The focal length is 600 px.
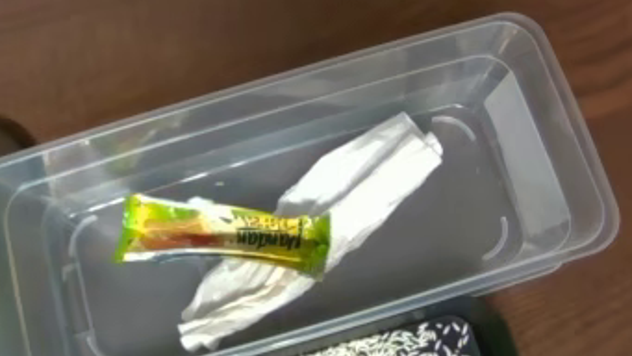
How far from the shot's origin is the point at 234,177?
0.399 m

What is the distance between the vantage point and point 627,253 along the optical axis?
39.4 cm

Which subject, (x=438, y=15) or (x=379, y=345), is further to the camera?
(x=438, y=15)

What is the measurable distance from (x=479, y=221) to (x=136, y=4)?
0.289 metres

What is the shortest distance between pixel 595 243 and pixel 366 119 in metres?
0.157

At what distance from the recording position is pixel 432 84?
0.375 metres

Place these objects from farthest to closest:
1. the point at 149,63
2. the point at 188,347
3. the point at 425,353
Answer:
1. the point at 149,63
2. the point at 425,353
3. the point at 188,347

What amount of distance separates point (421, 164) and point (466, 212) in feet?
0.151

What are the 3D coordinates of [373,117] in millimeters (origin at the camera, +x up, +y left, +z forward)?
(38, -36, 394)

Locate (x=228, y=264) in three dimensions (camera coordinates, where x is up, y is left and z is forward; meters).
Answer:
(-0.054, 0.054, 0.368)

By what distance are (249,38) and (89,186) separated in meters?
0.158

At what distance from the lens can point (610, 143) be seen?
414 mm

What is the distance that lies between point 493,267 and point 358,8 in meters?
0.204

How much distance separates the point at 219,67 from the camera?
43.0 centimetres

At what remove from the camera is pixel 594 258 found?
1.292 feet

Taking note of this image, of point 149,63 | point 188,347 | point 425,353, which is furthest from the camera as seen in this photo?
point 149,63

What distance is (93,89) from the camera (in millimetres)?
426

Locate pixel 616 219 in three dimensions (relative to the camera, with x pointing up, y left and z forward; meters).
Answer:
(-0.020, -0.143, 0.297)

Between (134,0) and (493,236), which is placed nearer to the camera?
(493,236)

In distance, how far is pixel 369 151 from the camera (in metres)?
0.383

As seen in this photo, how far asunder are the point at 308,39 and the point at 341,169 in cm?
10.9

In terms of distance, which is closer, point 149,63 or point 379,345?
point 379,345

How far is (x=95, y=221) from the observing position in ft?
1.286
